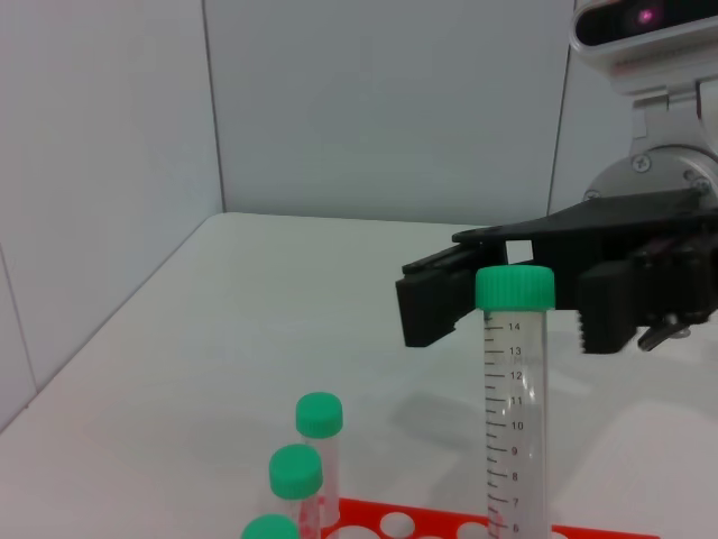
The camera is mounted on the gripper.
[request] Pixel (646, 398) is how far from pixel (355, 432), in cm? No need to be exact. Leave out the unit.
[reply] 22
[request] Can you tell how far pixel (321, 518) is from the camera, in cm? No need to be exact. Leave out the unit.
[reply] 31
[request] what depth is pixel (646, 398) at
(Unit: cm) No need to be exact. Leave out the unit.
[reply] 50
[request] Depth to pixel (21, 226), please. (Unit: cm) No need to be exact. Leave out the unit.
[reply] 46
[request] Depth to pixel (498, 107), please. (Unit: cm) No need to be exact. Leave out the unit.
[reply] 72
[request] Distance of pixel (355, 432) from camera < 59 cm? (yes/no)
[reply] Yes
